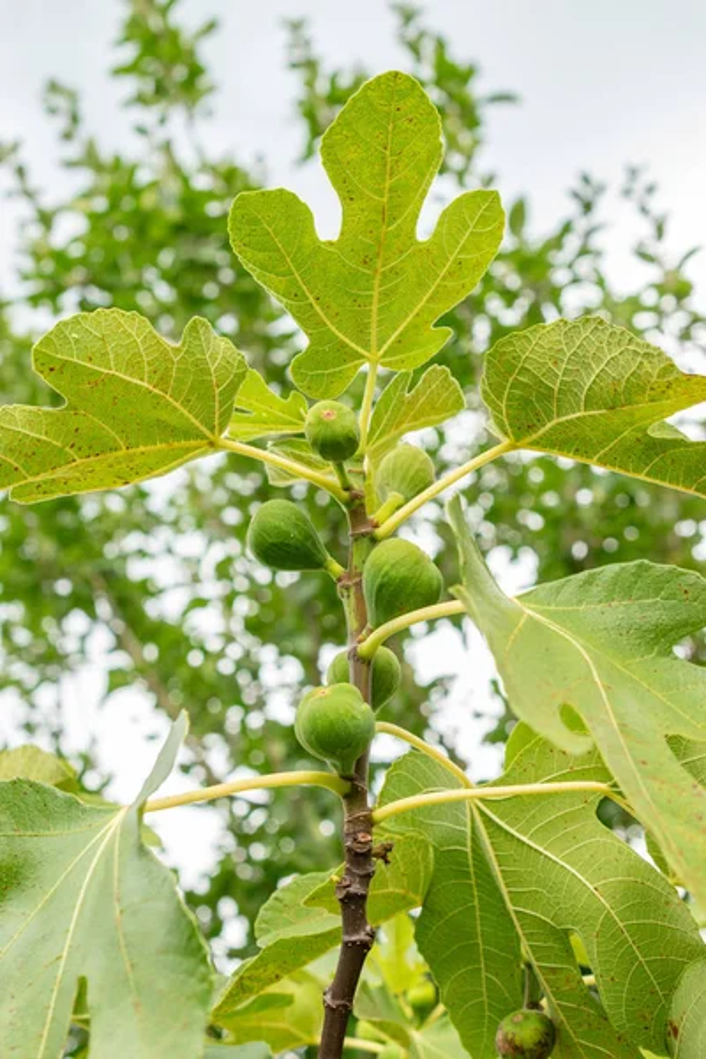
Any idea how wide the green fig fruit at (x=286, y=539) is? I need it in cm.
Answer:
It measures about 3.0cm.
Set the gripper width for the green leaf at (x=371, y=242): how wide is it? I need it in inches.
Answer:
Close to 4.8in.
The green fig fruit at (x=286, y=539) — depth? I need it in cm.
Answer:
Estimated at 80.1cm.
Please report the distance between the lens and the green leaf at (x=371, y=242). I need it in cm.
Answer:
Its depth is about 77.9cm.
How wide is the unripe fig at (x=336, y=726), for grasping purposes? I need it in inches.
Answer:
Somewhere near 1.5in.
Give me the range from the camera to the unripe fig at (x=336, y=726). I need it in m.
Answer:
Estimated at 0.712m.
